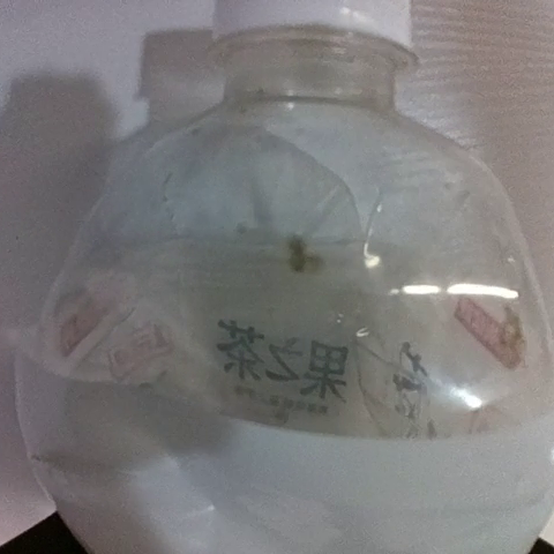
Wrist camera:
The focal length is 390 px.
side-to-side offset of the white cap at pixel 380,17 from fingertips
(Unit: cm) Right by 2.6 centimetres.
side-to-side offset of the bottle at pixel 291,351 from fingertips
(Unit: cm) Right by 0.4 centimetres.
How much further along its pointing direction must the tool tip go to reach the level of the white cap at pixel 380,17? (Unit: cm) 4.2 centimetres.
